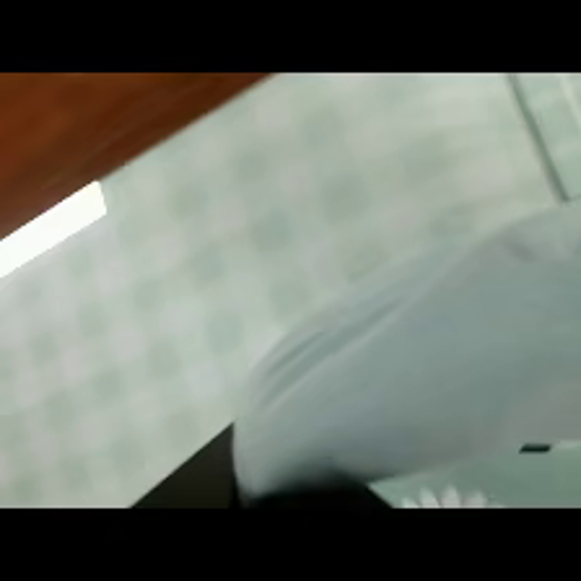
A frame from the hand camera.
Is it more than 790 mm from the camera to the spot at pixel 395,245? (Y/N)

N

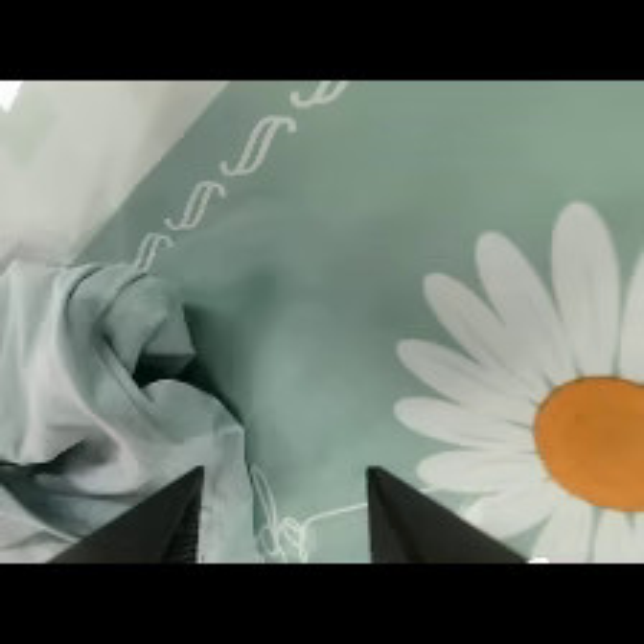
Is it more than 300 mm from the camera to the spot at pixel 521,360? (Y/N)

N

